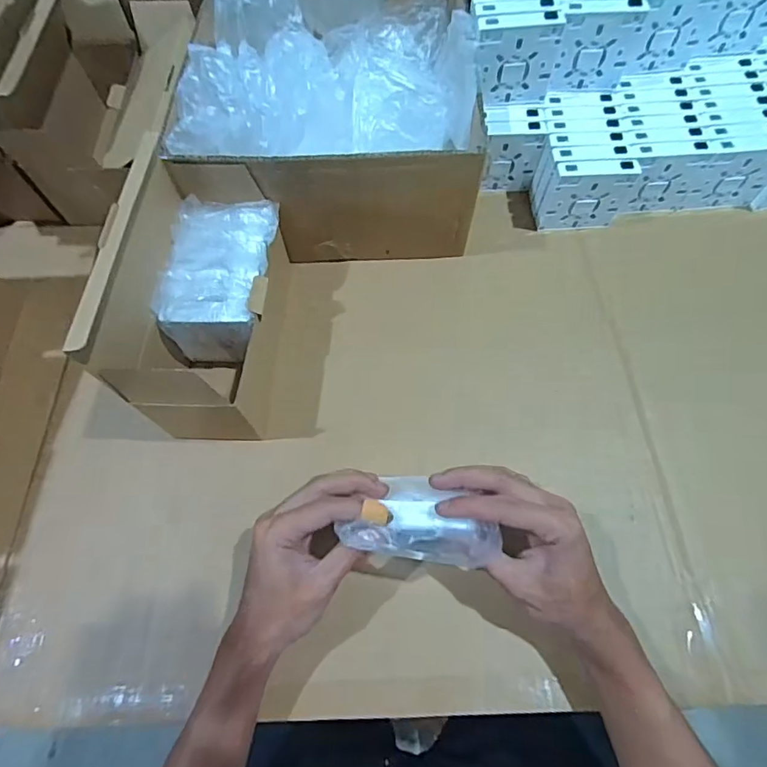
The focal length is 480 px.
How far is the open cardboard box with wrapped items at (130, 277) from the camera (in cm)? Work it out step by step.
Opposite edges: (154, 136), (67, 359)
True size ≈ 22.1 cm
Size in the image = √((154 − 67)² + (359 − 136)²) = 239 px
Depth = focal length × true size / size in the image = 480 × 22.1 / 239 = 44.4 cm
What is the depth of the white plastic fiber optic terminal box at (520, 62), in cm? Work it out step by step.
Opposite edges: (477, 58), (560, 58)
True size ≈ 8.9 cm
Size in the image = 560 − 477 = 83 px
Depth = focal length × true size / size in the image = 480 × 8.9 / 83 = 51.5 cm
